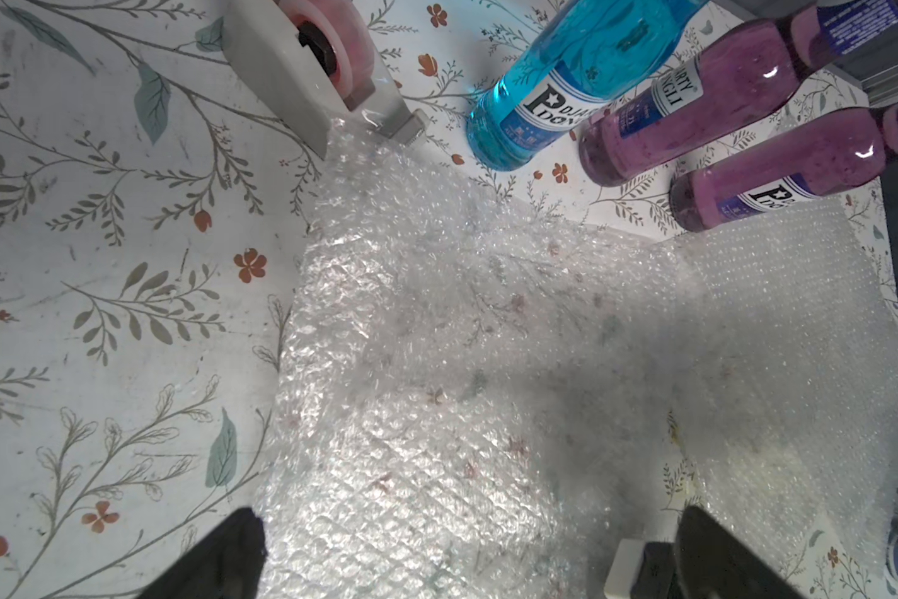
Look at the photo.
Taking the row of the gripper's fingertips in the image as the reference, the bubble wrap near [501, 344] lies above it.
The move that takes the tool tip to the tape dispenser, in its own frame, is 8.3 cm to the left, 9.2 cm up and 17.7 cm forward.
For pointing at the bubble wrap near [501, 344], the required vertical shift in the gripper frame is down.
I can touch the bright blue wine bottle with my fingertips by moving 6.8 cm to the right, 9.6 cm up and 16.4 cm forward.
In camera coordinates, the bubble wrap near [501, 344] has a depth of 29.6 cm.
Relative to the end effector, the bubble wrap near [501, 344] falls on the right.
